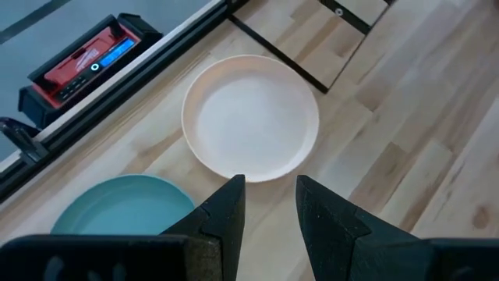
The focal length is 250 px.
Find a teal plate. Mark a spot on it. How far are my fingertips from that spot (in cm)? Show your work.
Where the fingertips would meet: at (274, 186), depth: about 11.0 cm
Teal plate: at (136, 204), depth: about 31.6 cm
Forward = object depth - fingertip depth = 31.6 - 11.0 = 20.6 cm
Right of the fingertips: about -15.5 cm
Down from the fingertips: about 5.8 cm
Total distance = sqrt(forward^2 + right^2 + down^2) = sqrt(20.6^2 + (-15.5)^2 + 5.8^2) = 26.4 cm
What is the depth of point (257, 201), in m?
0.33
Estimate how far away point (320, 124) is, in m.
0.37
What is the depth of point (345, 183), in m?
0.34
